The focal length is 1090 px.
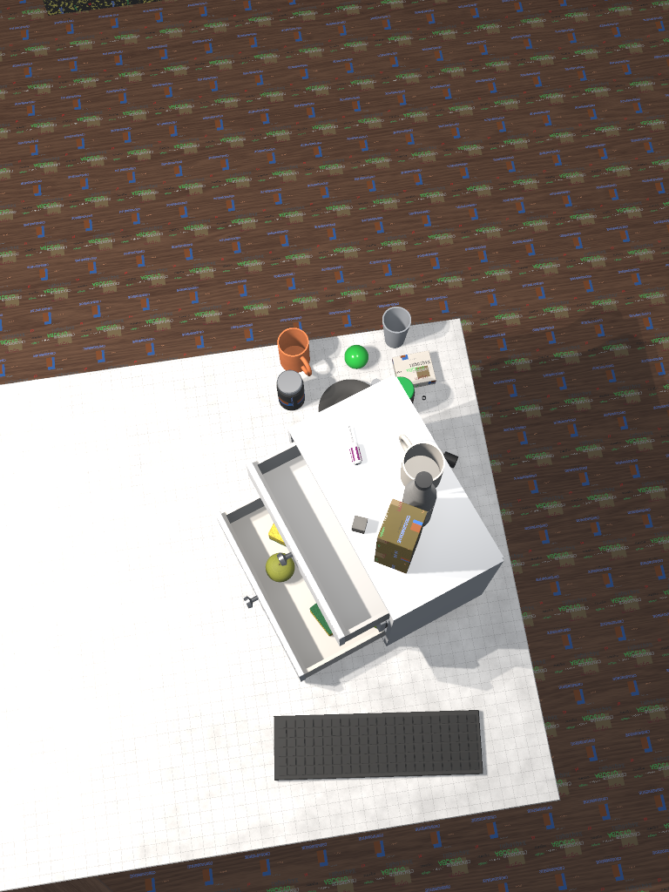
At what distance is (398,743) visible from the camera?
2289 mm

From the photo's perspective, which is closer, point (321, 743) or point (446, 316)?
point (321, 743)

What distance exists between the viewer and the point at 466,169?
11.791ft

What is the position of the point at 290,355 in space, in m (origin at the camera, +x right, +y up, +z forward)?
(-0.100, 0.204, 2.472)

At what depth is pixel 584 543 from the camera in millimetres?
3200

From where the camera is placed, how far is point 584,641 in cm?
311.1

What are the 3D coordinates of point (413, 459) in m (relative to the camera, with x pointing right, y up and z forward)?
(0.153, -0.026, 2.127)

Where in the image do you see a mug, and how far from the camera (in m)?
(294,350), 2.580 m

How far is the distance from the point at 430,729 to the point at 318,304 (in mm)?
1571

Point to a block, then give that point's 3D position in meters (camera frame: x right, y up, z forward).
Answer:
[359,524], at (0.047, -0.149, 2.065)

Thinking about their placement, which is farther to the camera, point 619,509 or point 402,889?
point 619,509

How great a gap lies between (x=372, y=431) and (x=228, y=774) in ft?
2.581

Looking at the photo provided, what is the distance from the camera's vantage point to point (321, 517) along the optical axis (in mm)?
2209

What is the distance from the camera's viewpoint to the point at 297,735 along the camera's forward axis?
7.522 feet

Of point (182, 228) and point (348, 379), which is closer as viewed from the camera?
point (348, 379)

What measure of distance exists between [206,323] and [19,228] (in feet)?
2.306

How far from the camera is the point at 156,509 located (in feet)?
8.090

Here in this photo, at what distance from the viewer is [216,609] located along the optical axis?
2.394m

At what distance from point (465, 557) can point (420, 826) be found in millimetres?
1208
